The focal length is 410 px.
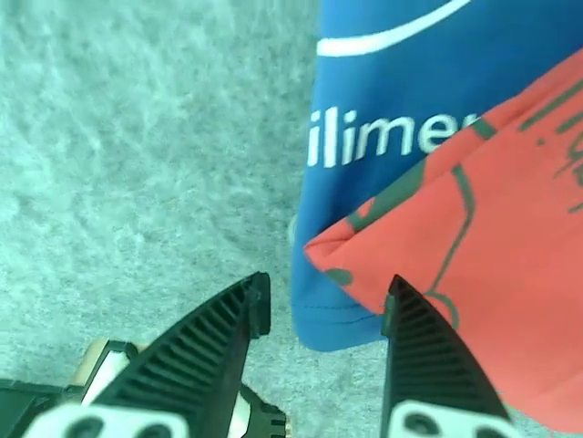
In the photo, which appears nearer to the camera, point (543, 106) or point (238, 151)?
point (543, 106)

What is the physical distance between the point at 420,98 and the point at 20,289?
9.44 inches

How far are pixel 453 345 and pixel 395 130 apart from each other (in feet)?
0.242

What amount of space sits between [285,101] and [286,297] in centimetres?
10.5

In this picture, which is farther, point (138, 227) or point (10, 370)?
point (10, 370)

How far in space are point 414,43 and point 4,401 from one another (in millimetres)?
332

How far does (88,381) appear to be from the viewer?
0.897 feet

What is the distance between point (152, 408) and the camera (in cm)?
8.0

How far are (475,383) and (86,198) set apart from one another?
0.186m

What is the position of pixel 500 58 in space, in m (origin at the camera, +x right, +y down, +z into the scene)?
(0.062, -0.050, 0.128)

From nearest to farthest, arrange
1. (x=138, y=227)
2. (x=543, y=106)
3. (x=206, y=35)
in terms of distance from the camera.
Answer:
(x=543, y=106) → (x=206, y=35) → (x=138, y=227)

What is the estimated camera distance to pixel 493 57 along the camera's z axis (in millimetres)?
128

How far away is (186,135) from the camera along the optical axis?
17.8 cm

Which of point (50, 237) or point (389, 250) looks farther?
point (50, 237)

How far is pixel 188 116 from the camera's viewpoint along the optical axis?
174 millimetres

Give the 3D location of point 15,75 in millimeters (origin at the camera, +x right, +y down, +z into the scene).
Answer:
(-119, -60, 171)

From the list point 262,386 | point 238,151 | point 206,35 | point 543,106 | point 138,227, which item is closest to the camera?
point 543,106

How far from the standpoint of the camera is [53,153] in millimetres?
189

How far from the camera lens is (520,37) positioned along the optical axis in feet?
0.409

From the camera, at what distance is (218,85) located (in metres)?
0.166

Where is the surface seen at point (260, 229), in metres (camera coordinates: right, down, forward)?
(-0.020, 0.005, 0.200)

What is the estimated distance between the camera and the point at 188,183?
0.190m

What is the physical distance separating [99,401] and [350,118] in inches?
4.08
